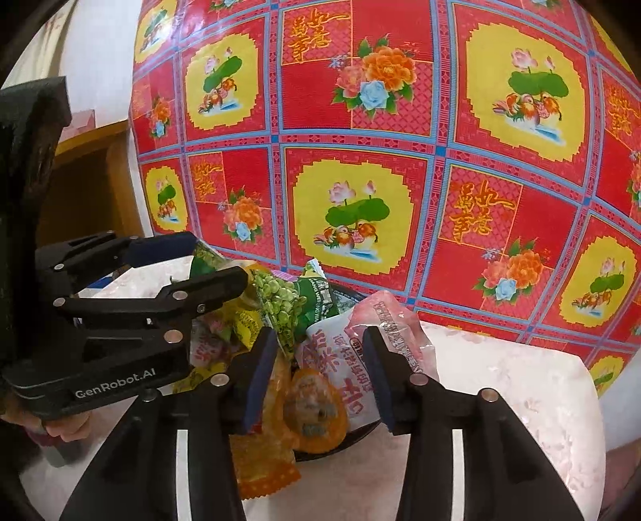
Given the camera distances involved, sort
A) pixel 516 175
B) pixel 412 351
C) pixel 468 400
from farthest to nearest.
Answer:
1. pixel 516 175
2. pixel 412 351
3. pixel 468 400

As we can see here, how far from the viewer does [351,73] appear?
0.496 feet

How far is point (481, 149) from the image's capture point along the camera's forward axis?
143 mm

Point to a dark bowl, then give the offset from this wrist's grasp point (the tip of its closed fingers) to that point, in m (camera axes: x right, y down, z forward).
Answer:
(357, 435), offset (0.019, 0.058, -0.014)

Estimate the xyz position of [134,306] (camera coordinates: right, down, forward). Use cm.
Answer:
(-7.7, 1.5, 7.9)

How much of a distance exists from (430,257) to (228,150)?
0.236 metres

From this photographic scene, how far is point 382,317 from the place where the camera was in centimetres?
13.6

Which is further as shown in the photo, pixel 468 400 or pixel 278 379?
pixel 278 379

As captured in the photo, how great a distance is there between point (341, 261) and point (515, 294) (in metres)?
0.185

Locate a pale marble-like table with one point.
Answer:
(521, 385)

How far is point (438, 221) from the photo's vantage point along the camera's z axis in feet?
0.622

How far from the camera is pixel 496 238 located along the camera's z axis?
0.172 metres

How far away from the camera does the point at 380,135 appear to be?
0.566 ft

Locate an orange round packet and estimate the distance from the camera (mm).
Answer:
(315, 413), 113 mm

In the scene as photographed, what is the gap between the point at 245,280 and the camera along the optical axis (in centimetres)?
13.8

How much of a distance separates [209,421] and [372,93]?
8.65 inches

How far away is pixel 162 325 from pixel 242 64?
0.796 feet

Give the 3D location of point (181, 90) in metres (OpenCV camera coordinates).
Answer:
(-0.174, -0.221, 0.208)

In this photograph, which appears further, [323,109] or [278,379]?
[323,109]

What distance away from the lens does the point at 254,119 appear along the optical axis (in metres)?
0.204
